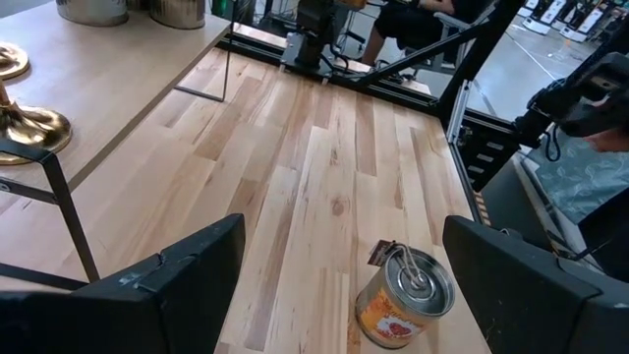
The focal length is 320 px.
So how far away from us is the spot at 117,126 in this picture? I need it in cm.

~28.3 centimeters

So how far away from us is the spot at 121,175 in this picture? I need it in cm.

~42.7 centimeters

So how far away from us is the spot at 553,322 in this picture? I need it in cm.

~6.3 centimeters

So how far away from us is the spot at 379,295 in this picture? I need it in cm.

~33.1 centimeters

